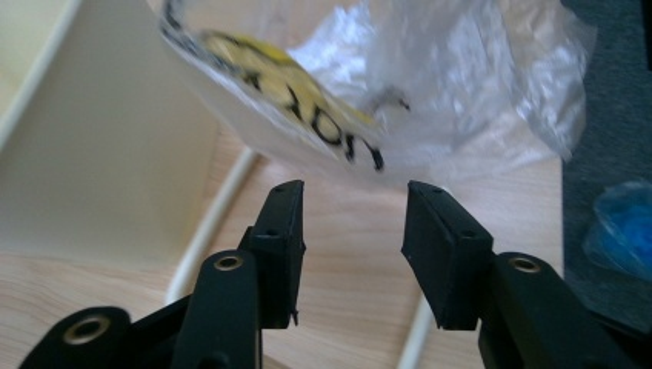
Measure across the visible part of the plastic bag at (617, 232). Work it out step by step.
Real size ≈ 16.4 cm
Opposite edges: (617, 186), (617, 269)
Apparent size = 269 - 186 = 83 px
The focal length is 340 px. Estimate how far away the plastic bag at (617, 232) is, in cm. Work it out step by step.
Depth = focal length × real size / apparent size = 340 × 16.4 / 83 = 67.2 cm
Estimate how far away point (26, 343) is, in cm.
23.2
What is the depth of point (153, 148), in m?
0.191
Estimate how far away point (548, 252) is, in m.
0.209
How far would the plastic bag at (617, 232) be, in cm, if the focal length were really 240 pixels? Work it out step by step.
Depth = focal length × real size / apparent size = 240 × 16.4 / 83 = 47.4 cm
